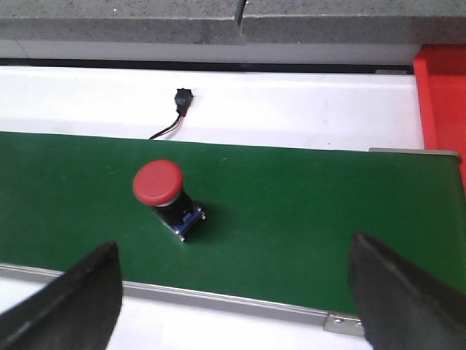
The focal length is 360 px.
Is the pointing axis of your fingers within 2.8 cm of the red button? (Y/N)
N
